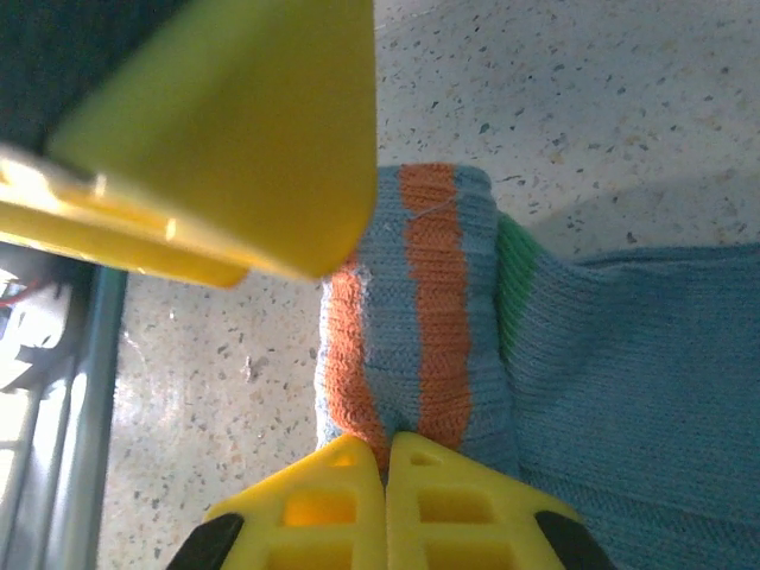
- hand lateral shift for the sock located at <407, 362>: 0.3 centimeters right
